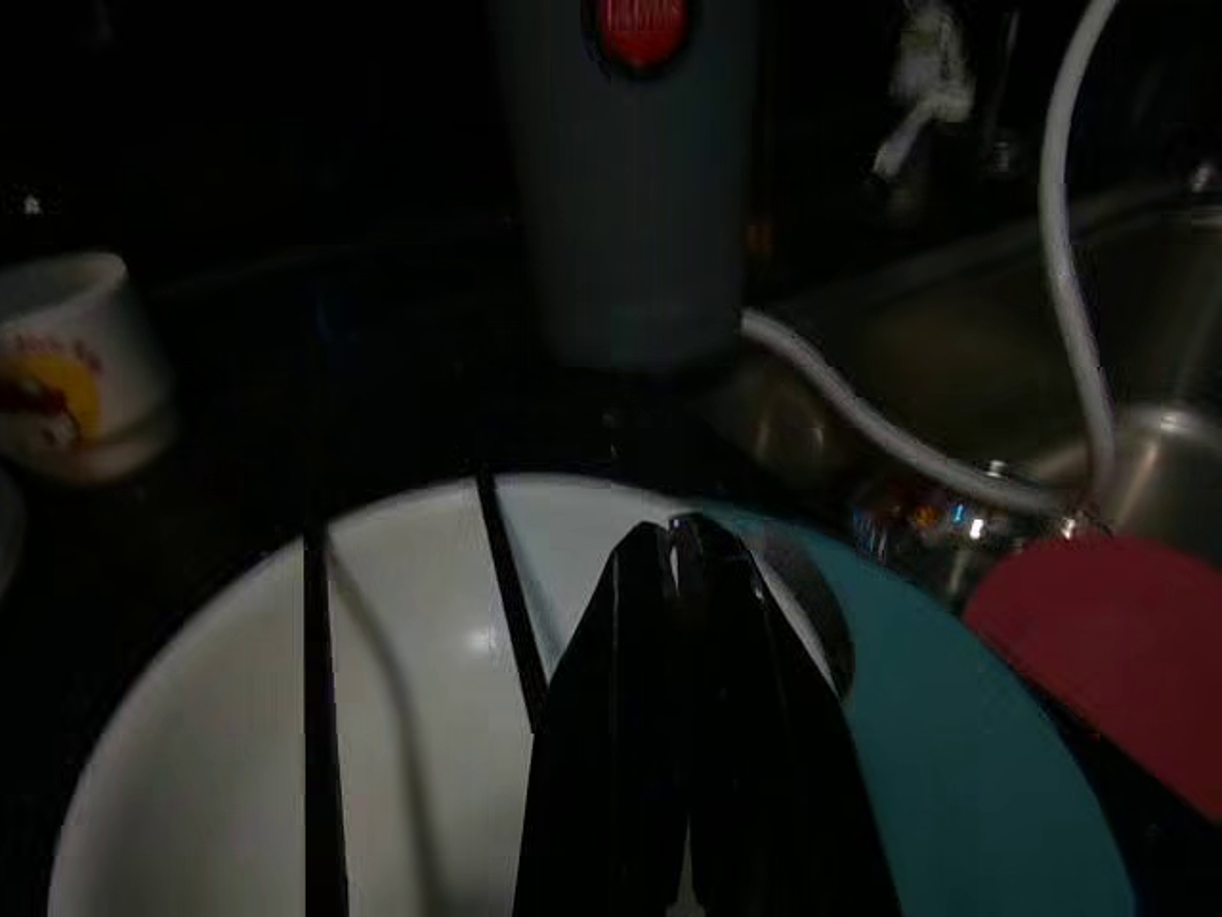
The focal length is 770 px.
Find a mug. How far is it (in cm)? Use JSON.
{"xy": [86, 383], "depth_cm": 33.6}
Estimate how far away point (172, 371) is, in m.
0.379
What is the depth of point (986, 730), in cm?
20.4
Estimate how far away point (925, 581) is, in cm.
48.6
